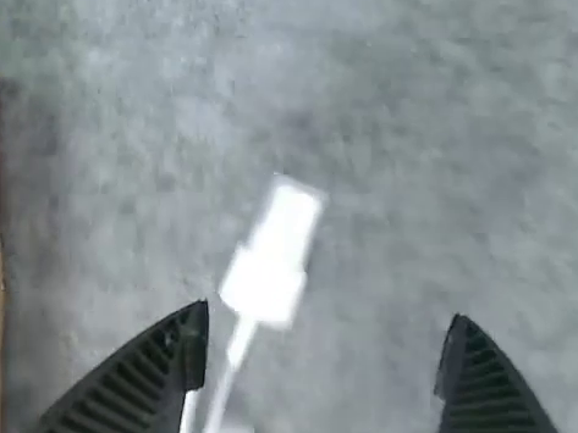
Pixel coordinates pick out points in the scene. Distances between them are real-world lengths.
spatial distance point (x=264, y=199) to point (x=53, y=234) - 70mm
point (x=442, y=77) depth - 178mm
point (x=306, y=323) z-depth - 186mm
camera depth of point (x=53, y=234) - 177mm
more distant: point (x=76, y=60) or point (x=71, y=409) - Point (x=76, y=60)
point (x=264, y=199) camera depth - 179mm
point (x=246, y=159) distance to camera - 177mm
